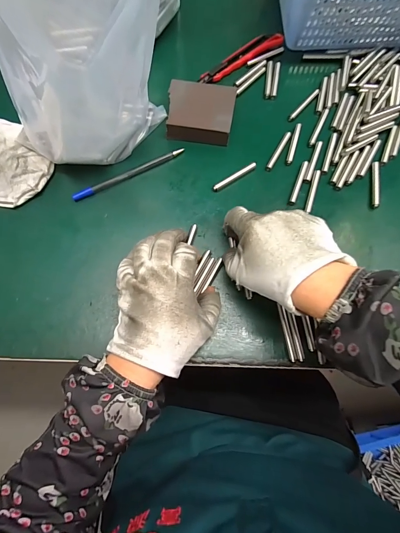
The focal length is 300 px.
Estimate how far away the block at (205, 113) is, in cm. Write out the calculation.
Edge pixels: (168, 109), (232, 117)
Physical size across the line of sight ≈ 7.9 cm
Size in pixels = √((232 - 168)² + (117 - 109)²) = 64 px
Depth = focal length · physical size / size in pixels = 300 · 7.9 / 64 = 37.0 cm
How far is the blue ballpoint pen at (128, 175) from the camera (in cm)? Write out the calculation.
Edge pixels: (72, 199), (184, 151)
Physical size across the line of sight ≈ 14.4 cm
Size in pixels = √((184 - 72)² + (199 - 151)²) = 122 px
Depth = focal length · physical size / size in pixels = 300 · 14.4 / 122 = 35.4 cm
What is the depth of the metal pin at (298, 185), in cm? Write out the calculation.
Edge pixels: (306, 161), (290, 205)
Physical size across the line of sight ≈ 5.4 cm
Size in pixels = √((306 - 290)² + (205 - 161)²) = 47 px
Depth = focal length · physical size / size in pixels = 300 · 5.4 / 47 = 34.5 cm
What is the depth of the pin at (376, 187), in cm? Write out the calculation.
Edge pixels: (375, 161), (375, 208)
Physical size across the line of sight ≈ 5.3 cm
Size in pixels = 208 - 161 = 47 px
Depth = focal length · physical size / size in pixels = 300 · 5.3 / 47 = 33.8 cm
